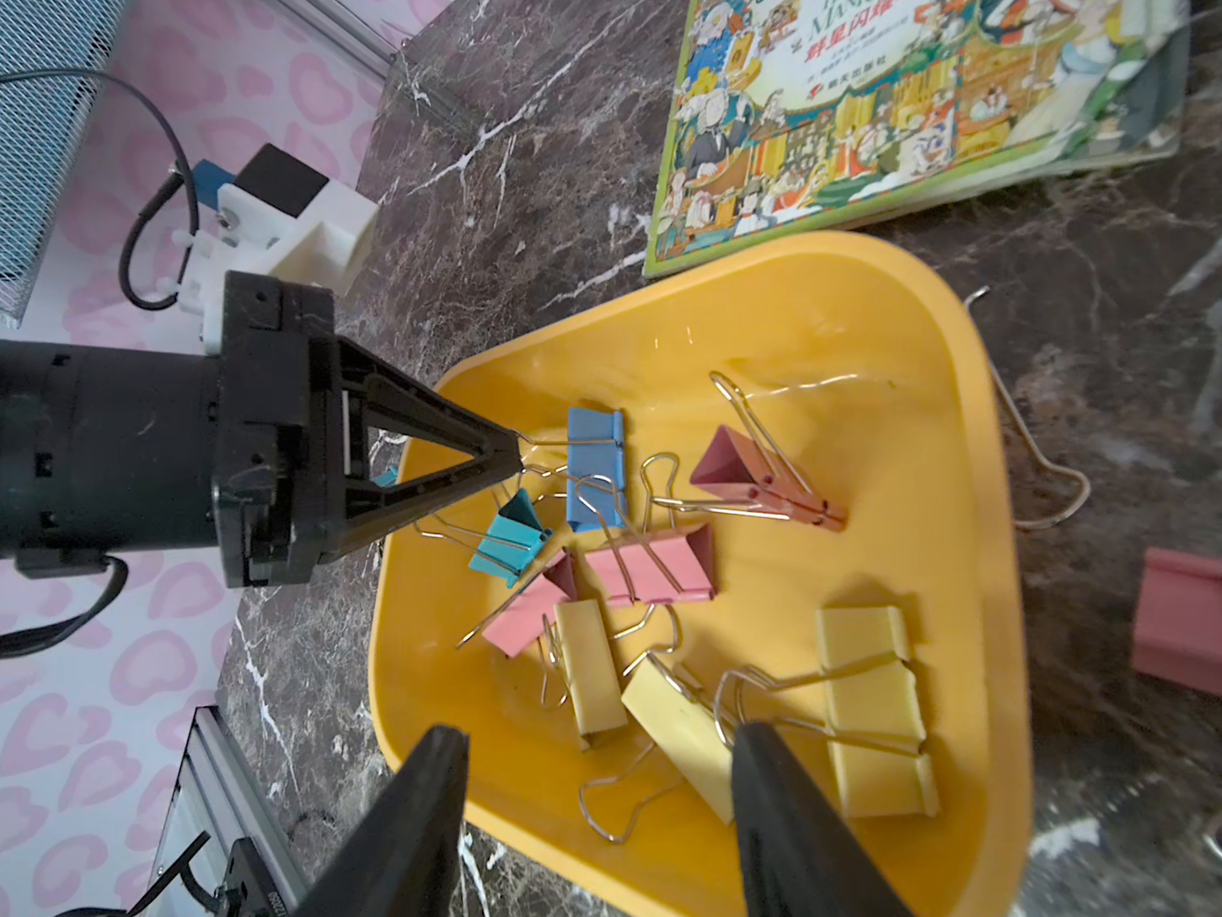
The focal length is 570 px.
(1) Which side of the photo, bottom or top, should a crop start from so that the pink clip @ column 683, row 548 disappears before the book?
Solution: Bottom
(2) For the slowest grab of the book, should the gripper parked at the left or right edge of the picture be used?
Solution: Left
